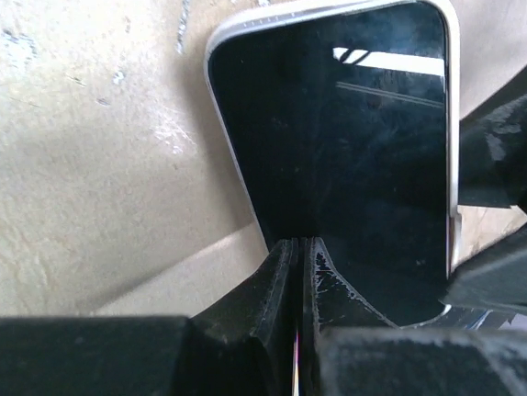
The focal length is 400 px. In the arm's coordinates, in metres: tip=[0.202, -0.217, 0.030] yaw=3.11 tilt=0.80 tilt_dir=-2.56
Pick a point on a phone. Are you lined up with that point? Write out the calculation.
Phone: pixel (331, 65)
Spot straight below the gripper: (265, 220)
Gap right in the picture: about 0.004 m
Gap up in the picture: about 0.067 m
Picture right, in the arm's axes = (cos(yaw), sin(yaw)) = (cos(3.11), sin(3.11)) = (-1.000, 0.032)
Picture up, in the arm's axes = (-sin(yaw), cos(yaw)) = (-0.032, -1.000)
Move = gap right * picture right + gap up * picture up = 0.004 * (-1.000, 0.032) + 0.067 * (-0.032, -1.000) = (-0.006, -0.067) m
New position = tip + move = (0.202, -0.217) + (-0.006, -0.067) = (0.196, -0.284) m
Length of the move = sqrt((-0.006)^2 + (-0.067)^2) = 0.067 m
Lined up (within 0.02 m)? 0.067 >= 0.02, so no
